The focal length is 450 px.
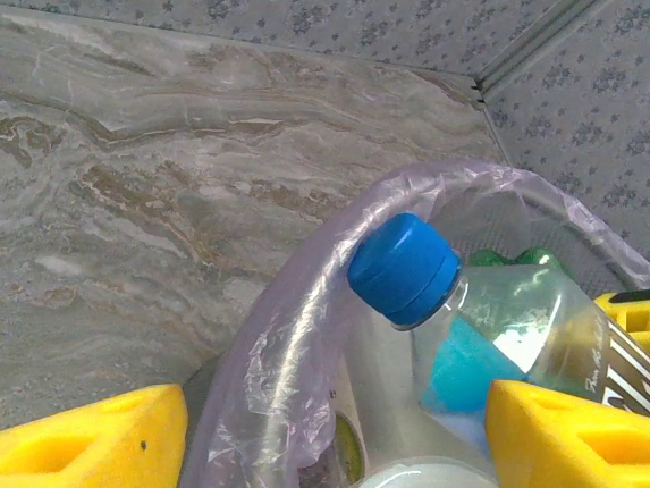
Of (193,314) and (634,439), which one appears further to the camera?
(193,314)

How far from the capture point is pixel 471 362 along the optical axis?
0.401ft

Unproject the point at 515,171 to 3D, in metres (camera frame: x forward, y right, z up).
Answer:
(0.201, 0.087, 0.033)

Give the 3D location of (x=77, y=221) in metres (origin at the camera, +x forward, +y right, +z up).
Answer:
(0.375, -0.209, 0.019)

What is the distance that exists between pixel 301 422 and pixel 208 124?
1.384ft

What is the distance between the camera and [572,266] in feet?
0.789

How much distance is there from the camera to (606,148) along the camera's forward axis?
70.8 cm

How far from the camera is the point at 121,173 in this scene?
0.410 m

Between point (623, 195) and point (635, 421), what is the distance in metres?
0.764

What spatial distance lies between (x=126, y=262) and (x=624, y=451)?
0.382m

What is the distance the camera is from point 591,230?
0.225 metres

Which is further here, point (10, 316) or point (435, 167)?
point (10, 316)

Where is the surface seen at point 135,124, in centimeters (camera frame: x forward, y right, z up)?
(43.5, -18.6, 11.8)

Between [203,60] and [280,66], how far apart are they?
0.338 ft

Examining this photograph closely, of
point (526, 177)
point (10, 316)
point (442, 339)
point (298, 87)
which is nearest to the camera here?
point (442, 339)

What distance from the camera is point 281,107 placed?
541mm

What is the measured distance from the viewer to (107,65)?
444 millimetres

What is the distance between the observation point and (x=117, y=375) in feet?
1.140

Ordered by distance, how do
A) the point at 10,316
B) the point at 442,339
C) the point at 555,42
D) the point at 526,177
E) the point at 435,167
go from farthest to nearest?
the point at 555,42, the point at 10,316, the point at 526,177, the point at 435,167, the point at 442,339

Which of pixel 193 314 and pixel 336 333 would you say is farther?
pixel 193 314

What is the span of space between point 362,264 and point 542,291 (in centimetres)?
5.3

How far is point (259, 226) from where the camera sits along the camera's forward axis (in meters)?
0.463

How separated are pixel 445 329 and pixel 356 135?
49.2 centimetres
